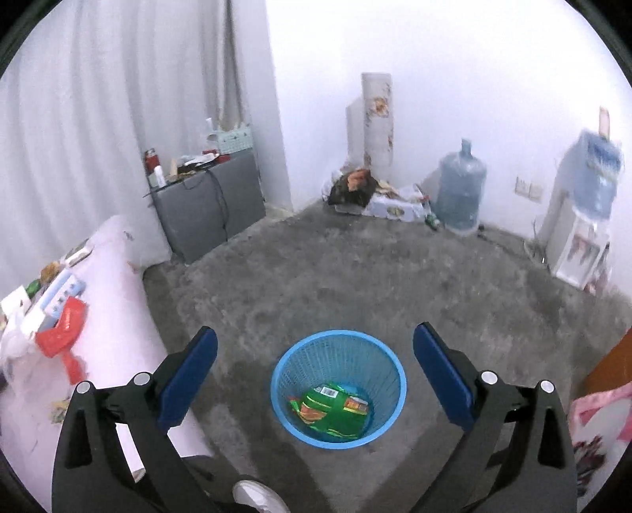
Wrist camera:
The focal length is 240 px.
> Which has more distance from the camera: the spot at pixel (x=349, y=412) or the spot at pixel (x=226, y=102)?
the spot at pixel (x=226, y=102)
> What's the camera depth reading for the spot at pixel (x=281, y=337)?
about 754 mm
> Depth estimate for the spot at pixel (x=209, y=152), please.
about 1123 mm
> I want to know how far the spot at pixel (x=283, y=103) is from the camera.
about 1059 mm
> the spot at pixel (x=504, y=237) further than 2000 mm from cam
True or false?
false
